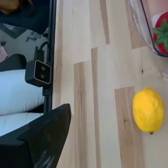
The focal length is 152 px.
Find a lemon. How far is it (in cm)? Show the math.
Location: (148, 110)
Opposite edges: (148, 87), (148, 132)
Apparent size = 132 - 87 = 45 px
Real size ≈ 6.8 cm
Depth = focal length × real size / apparent size = 152 × 6.8 / 45 = 23.0 cm
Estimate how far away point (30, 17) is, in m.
0.947
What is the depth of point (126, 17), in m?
0.321
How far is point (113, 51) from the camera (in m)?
0.308
